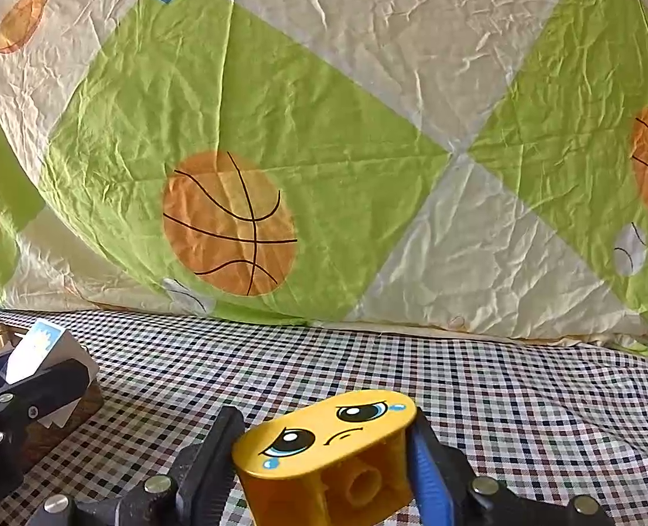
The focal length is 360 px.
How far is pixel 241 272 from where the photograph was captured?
1.259 ft

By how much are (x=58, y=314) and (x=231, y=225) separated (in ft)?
1.135

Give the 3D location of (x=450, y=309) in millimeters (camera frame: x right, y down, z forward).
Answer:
(140, 48, 377)

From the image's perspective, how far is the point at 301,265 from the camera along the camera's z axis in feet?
1.236

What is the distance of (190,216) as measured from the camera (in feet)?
1.230

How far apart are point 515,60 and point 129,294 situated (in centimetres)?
55.4

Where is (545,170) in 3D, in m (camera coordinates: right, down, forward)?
(0.236, -0.109, 0.328)

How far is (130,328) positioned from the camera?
1.334 feet

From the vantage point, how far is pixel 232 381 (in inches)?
12.16

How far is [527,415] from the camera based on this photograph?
25.3 cm

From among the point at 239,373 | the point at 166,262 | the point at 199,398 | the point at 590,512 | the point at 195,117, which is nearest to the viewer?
the point at 590,512

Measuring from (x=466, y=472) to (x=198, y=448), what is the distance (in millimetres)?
71

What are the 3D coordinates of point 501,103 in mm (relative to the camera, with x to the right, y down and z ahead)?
(183, -175, 320)

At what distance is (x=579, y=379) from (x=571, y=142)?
0.258 meters

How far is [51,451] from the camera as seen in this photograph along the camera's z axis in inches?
7.33

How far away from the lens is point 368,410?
0.107 meters

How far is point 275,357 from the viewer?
35.2 centimetres

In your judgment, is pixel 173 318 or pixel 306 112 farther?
pixel 173 318

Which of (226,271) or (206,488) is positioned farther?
(226,271)

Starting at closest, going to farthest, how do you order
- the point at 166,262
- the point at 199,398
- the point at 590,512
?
the point at 590,512
the point at 199,398
the point at 166,262

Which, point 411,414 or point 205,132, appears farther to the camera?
point 205,132

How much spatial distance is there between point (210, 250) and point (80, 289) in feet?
0.798

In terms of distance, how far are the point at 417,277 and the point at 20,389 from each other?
1.148ft
